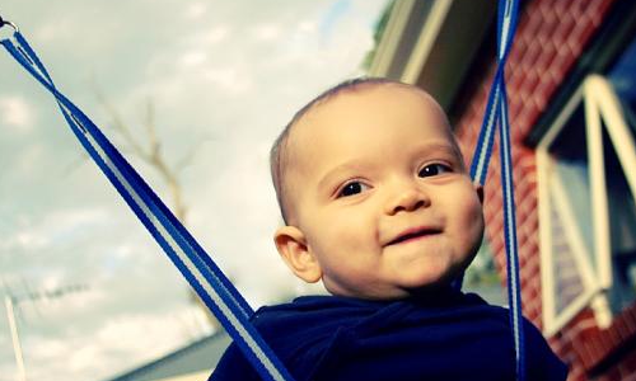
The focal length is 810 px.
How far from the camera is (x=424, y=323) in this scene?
4.82 feet

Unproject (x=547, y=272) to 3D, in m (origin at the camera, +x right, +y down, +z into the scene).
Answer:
(1.49, 0.53, 5.30)

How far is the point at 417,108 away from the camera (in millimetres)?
1584

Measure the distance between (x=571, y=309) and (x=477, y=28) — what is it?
6.39 ft

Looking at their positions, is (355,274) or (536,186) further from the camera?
(536,186)

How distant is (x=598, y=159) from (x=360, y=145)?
11.6 ft

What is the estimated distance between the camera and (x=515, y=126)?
5.44 m

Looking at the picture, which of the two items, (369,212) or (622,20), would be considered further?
(622,20)

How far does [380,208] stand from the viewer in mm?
1445

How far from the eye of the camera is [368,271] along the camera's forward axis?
148 centimetres

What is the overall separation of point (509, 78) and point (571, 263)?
51.1 inches

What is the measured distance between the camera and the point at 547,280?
5.29 meters

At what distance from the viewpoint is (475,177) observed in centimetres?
171

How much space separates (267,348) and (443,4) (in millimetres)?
4326

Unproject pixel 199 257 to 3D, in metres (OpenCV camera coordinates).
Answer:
(-0.19, 0.11, 1.29)

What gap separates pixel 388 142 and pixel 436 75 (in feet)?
15.0

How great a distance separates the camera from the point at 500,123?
175cm

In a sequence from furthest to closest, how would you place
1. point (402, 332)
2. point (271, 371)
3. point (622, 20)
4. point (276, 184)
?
1. point (622, 20)
2. point (276, 184)
3. point (402, 332)
4. point (271, 371)

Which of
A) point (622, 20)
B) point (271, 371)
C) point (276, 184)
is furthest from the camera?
point (622, 20)

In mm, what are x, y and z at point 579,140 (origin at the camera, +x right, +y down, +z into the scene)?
(1631, -312, 5132)

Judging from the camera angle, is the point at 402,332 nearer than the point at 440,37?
Yes

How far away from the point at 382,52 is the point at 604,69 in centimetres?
188

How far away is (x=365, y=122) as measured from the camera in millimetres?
1522
